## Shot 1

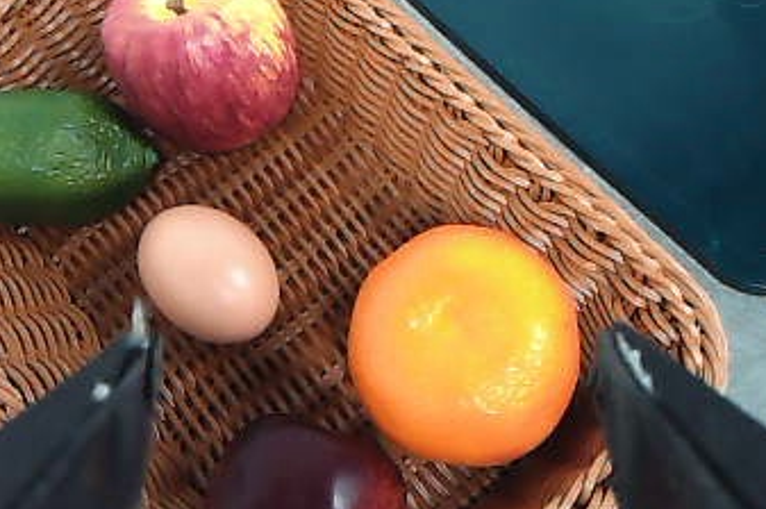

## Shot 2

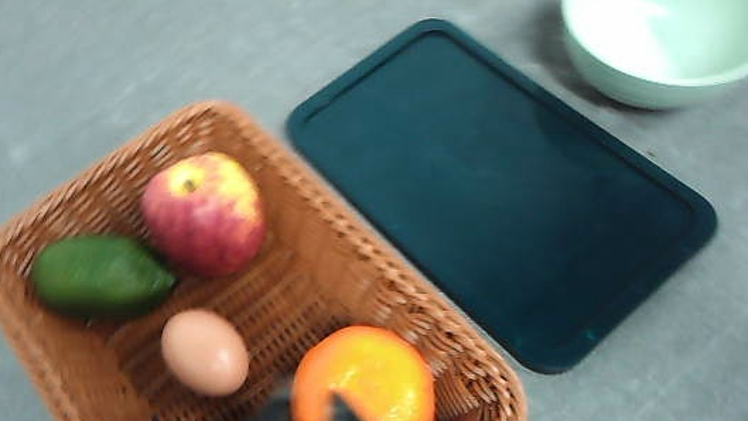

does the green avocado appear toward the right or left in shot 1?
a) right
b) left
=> b) left
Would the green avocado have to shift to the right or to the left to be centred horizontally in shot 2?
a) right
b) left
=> a) right
